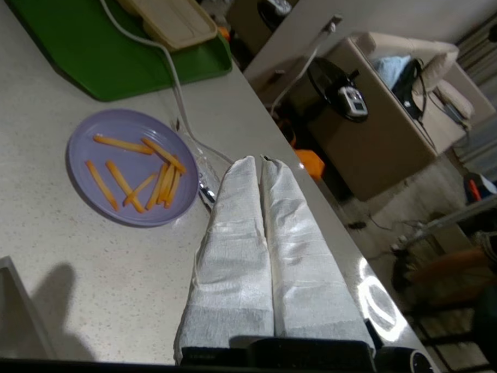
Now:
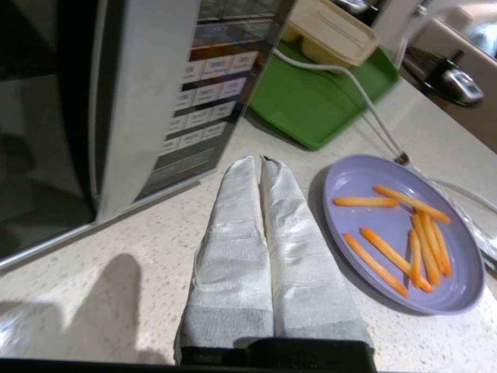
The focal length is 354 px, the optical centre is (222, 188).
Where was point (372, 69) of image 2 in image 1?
[211, 57]
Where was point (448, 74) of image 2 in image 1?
[342, 89]
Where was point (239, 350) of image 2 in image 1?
on the gripper
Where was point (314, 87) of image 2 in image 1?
[136, 55]
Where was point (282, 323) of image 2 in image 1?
on the gripper
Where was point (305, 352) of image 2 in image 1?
on the gripper
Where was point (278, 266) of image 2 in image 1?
on the gripper
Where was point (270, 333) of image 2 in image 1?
on the gripper
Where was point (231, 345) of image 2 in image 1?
on the gripper
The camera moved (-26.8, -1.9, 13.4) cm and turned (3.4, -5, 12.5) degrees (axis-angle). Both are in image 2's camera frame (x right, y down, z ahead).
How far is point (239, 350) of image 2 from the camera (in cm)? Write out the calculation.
Match in image 1: it moves with the camera, so can't triangulate
Depth ≈ 6.9 cm
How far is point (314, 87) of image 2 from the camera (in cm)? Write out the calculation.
Match in image 1: (136, 55)
Lens distortion: small
Without the rotation = (136, 55) rotated by (-3.4, 5, -12.5) degrees = (146, 98)
Parallax in x = 146 − 314 = -168 px
Pixels from centre = 146 − 222 = -76 px
Depth = (focal length × move right − pixels from centre × move ahead) / parallax = (354 × (-26.8) − (-76) × 13.4) / (-168) = (-9487.2 − (-1018.4)) / (-168) = -8468.8 / (-168) = 50.4 cm
